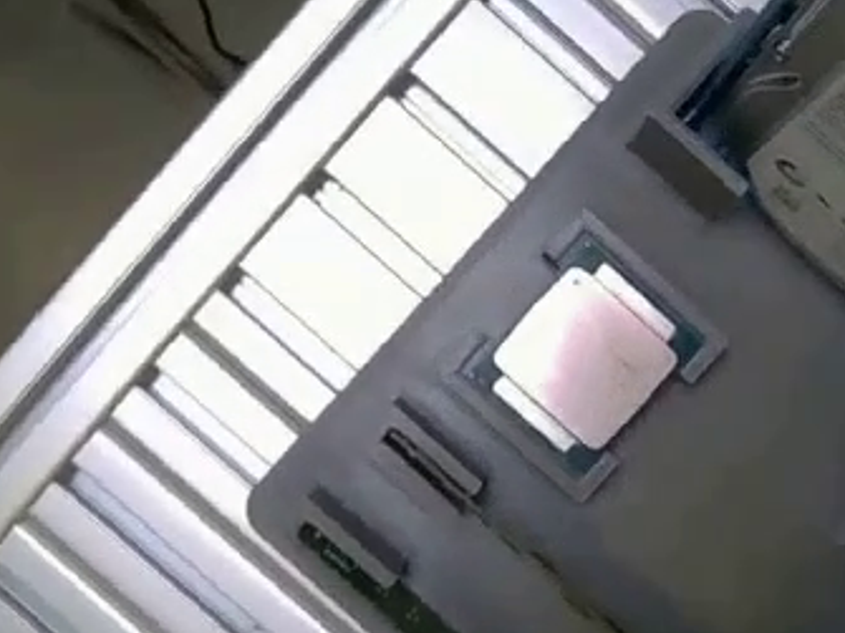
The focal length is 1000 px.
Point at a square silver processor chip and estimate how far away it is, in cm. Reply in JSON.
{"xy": [586, 354], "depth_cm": 28.5}
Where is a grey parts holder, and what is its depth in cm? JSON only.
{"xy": [646, 563], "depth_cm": 30.1}
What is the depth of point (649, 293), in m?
0.288
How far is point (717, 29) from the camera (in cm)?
29.5
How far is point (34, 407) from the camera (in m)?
0.313
